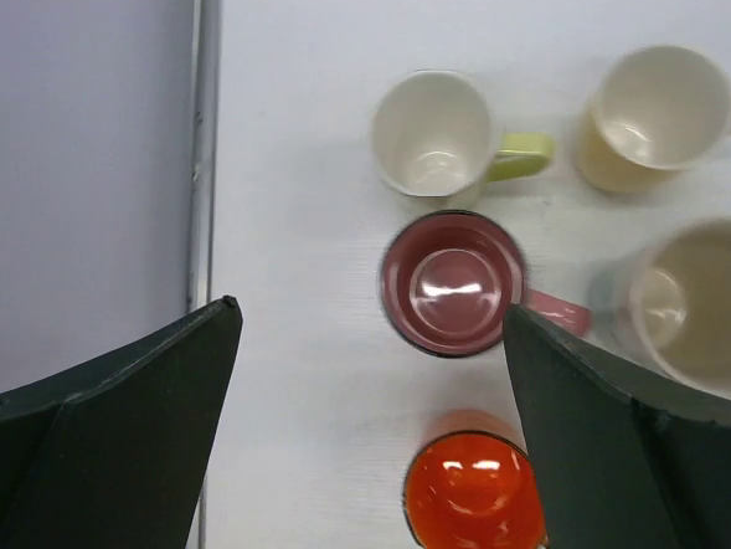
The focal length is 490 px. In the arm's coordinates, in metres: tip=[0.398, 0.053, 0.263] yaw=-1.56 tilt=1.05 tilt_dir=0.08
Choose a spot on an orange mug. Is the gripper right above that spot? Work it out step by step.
Orange mug: pixel (474, 497)
Spot straight below the gripper: (408, 324)
Error right in the picture ~ 0.039 m
Error up in the picture ~ -0.120 m
Picture right, in the arm's axes = (cos(yaw), sin(yaw)) = (cos(-1.56), sin(-1.56)) = (0.011, -1.000)
Picture up, in the arm's axes = (-sin(yaw), cos(yaw)) = (1.000, 0.011)
Move = error right * picture right + error up * picture up = 0.039 * (0.011, -1.000) + (-0.120) * (1.000, 0.011) = (-0.120, -0.040) m
Goal = tip + move = (0.398, 0.053) + (-0.120, -0.040) = (0.278, 0.013) m
Length of the move = sqrt((-0.120)**2 + (-0.040)**2) = 0.126 m
Lined up (within 0.02 m)? 0.126 >= 0.02, so no
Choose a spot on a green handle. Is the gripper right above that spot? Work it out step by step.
Green handle: pixel (524, 155)
Spot straight below the gripper: (408, 324)
Error right in the picture ~ 0.071 m
Error up in the picture ~ 0.104 m
Picture right, in the arm's axes = (cos(yaw), sin(yaw)) = (cos(-1.56), sin(-1.56)) = (0.011, -1.000)
Picture up, in the arm's axes = (-sin(yaw), cos(yaw)) = (1.000, 0.011)
Move = error right * picture right + error up * picture up = 0.071 * (0.011, -1.000) + 0.104 * (1.000, 0.011) = (0.105, -0.070) m
Goal = tip + move = (0.398, 0.053) + (0.105, -0.070) = (0.503, -0.017) m
Length of the move = sqrt(0.105**2 + (-0.070)**2) = 0.126 m
Lined up (within 0.02 m)? 0.126 >= 0.02, so no
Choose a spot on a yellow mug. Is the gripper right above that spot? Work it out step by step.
Yellow mug: pixel (654, 113)
Spot straight below the gripper: (408, 324)
Error right in the picture ~ 0.173 m
Error up in the picture ~ 0.152 m
Picture right, in the arm's axes = (cos(yaw), sin(yaw)) = (cos(-1.56), sin(-1.56)) = (0.011, -1.000)
Picture up, in the arm's axes = (-sin(yaw), cos(yaw)) = (1.000, 0.011)
Move = error right * picture right + error up * picture up = 0.173 * (0.011, -1.000) + 0.152 * (1.000, 0.011) = (0.154, -0.171) m
Goal = tip + move = (0.398, 0.053) + (0.154, -0.171) = (0.552, -0.118) m
Length of the move = sqrt(0.154**2 + (-0.171)**2) = 0.230 m
Lined up (within 0.02 m)? 0.230 >= 0.02, so no
